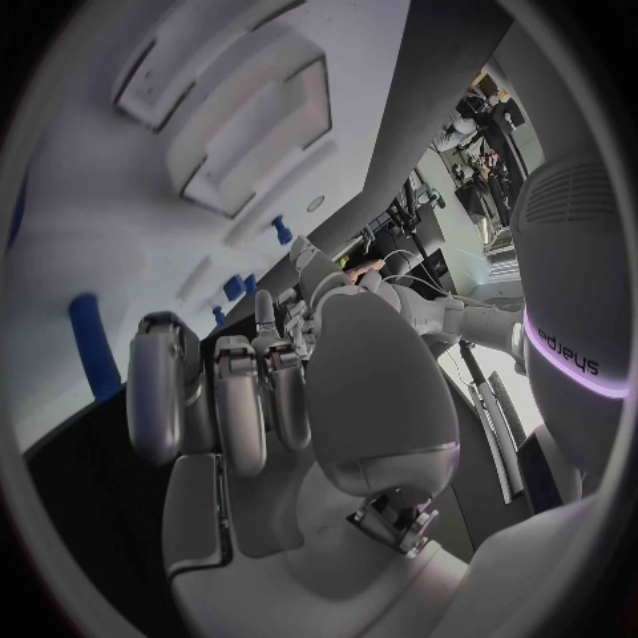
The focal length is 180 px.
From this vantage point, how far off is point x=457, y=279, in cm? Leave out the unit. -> 255.9
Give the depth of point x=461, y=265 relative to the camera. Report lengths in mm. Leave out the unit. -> 2463
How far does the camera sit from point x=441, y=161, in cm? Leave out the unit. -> 205.8
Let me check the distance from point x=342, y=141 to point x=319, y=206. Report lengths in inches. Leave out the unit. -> 3.2
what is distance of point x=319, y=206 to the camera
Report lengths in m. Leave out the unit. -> 0.192
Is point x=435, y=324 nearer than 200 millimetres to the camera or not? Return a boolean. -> False
